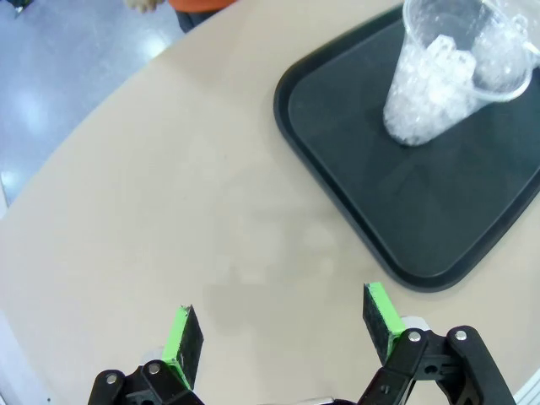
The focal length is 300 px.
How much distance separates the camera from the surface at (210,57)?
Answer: approx. 30.9cm
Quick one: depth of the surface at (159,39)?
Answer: approx. 129.9cm
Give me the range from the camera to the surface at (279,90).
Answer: approx. 28.7cm
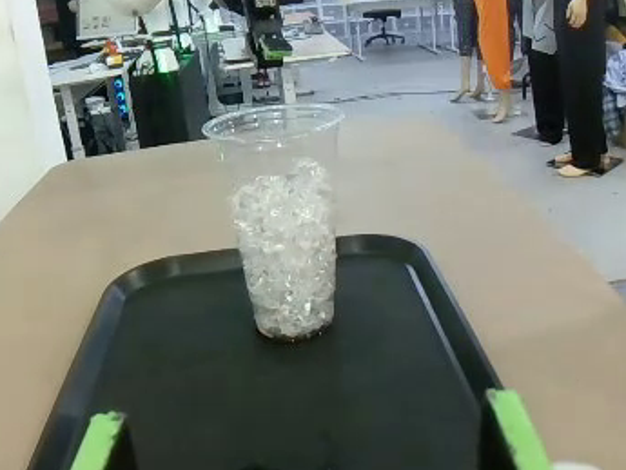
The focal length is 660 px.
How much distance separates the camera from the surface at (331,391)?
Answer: approx. 37.3cm
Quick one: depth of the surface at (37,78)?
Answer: approx. 185.9cm
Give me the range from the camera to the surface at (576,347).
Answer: approx. 37.6cm
